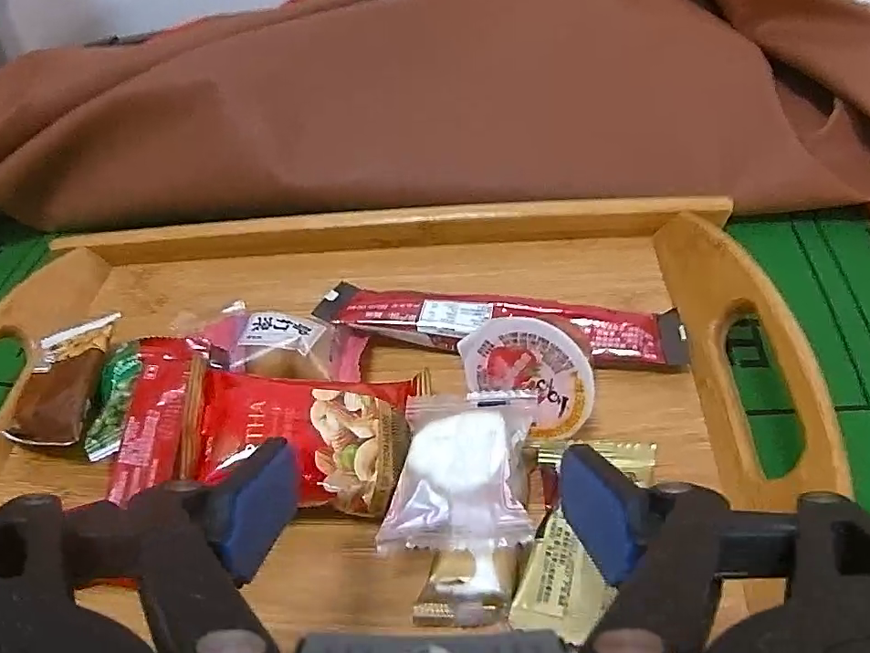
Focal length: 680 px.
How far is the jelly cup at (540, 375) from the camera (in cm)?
23.3
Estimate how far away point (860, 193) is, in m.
0.326
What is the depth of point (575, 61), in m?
0.395
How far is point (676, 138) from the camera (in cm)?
35.4
